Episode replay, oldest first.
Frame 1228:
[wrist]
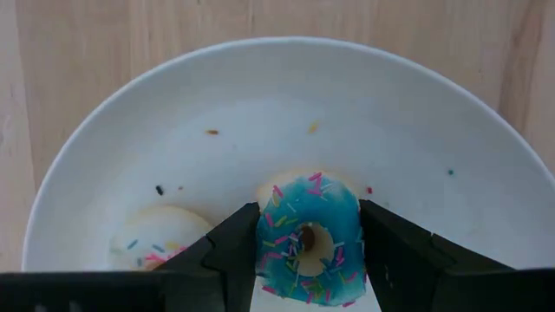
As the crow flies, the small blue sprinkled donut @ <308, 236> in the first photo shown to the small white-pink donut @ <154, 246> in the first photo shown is five centimetres.
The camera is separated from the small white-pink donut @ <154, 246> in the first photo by ten centimetres.
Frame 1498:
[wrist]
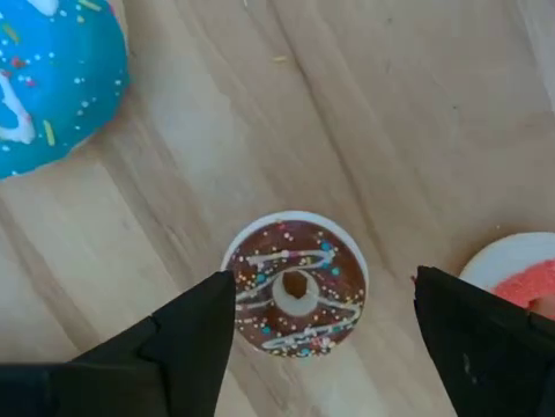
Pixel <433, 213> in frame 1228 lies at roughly eleven centimetres from the camera.
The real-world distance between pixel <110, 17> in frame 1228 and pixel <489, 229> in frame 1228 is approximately sixteen centimetres.
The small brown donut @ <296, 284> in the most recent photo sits twelve centimetres from the camera.
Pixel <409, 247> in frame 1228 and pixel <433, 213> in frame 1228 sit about five centimetres from each other.
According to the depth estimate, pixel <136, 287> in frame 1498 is fourteen centimetres from the camera.
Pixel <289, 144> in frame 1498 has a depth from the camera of twelve centimetres.
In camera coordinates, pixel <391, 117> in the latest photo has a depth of twelve centimetres.
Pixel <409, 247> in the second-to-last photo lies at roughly seven centimetres from the camera.
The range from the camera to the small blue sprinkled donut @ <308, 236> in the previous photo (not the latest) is nine centimetres.
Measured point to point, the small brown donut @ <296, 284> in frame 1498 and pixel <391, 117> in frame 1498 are six centimetres apart.
